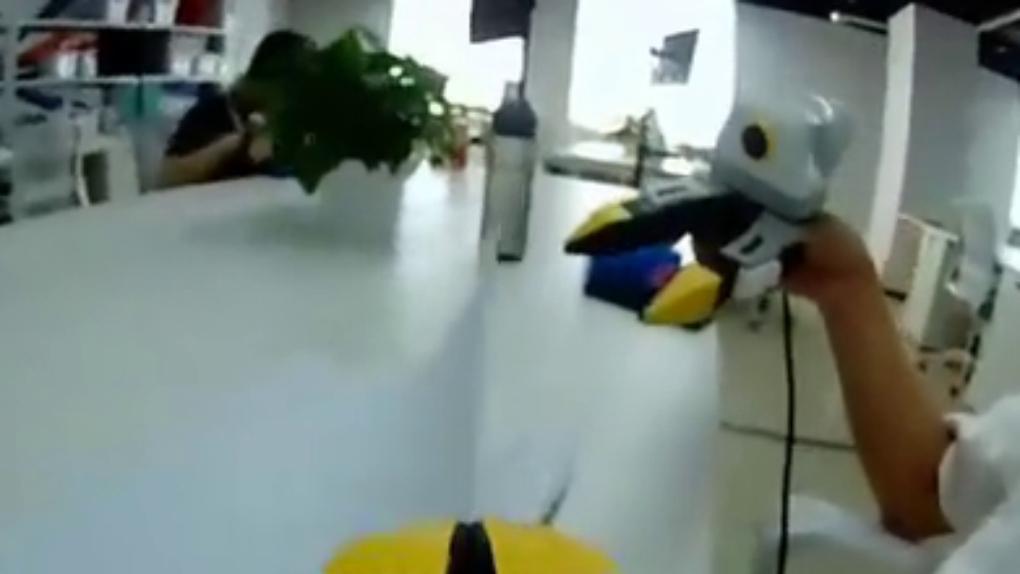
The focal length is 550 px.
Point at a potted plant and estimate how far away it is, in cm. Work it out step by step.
Pixel: (353, 113)
Edges: (301, 185), (403, 59)
Span in the image = sqrt((403 - 301)^2 + (185 - 59)^2) = 162 px
Real span ≈ 24.2 cm
Depth = focal length * real span / span in the image = 550 * 24.2 / 162 = 82.2 cm
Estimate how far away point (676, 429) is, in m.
0.406
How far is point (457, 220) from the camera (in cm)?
109.5
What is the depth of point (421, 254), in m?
0.828
